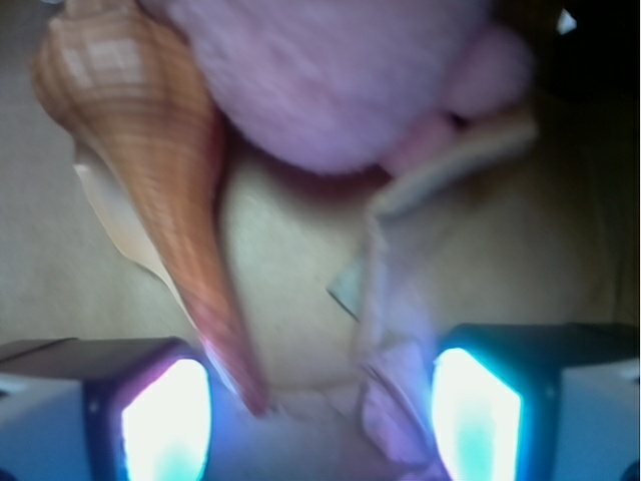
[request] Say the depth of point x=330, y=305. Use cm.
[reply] Around 8.9 cm.
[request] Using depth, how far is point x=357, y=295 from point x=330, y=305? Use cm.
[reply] That's roughly 0.8 cm.
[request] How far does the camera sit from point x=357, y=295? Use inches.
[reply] Maybe 3.5 in.
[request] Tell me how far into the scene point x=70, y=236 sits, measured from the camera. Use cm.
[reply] Roughly 8.9 cm.
